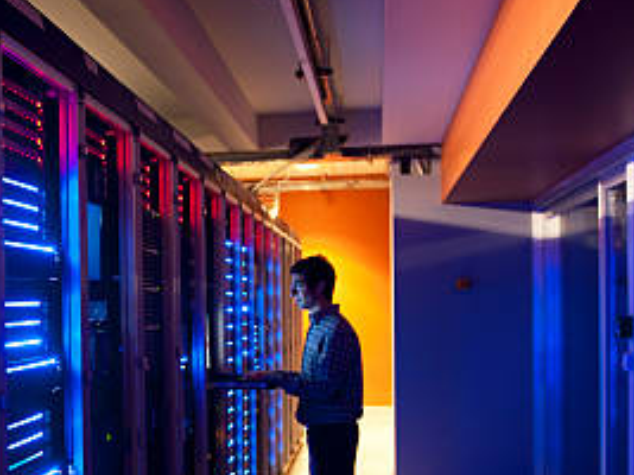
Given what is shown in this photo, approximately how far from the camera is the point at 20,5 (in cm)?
187

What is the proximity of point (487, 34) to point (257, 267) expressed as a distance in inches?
98.1

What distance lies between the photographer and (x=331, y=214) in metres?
12.5

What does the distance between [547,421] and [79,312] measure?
4.75m

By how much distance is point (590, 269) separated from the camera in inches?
238

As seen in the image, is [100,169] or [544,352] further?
[544,352]

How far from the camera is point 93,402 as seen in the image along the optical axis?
233 centimetres

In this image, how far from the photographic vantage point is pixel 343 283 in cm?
1233

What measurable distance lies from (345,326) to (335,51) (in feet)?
9.85

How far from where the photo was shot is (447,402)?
6.36m

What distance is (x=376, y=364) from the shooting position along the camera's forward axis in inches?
474

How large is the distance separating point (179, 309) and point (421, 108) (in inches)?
102

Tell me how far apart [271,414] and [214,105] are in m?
2.41

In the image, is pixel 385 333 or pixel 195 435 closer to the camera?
pixel 195 435

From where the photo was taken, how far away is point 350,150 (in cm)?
693

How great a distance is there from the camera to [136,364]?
260 centimetres

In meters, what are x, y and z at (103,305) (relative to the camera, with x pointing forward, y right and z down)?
(2.45, -0.64, 0.20)

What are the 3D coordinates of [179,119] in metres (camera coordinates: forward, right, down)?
(6.91, -1.14, -0.96)

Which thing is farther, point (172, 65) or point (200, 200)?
point (172, 65)

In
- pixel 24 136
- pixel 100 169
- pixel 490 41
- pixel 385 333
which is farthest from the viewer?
pixel 385 333

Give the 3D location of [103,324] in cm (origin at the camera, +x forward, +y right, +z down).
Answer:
(245, -64, 26)

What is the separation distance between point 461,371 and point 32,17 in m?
4.98

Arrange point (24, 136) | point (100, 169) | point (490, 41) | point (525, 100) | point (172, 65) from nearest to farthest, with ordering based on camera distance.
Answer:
point (24, 136)
point (100, 169)
point (525, 100)
point (490, 41)
point (172, 65)
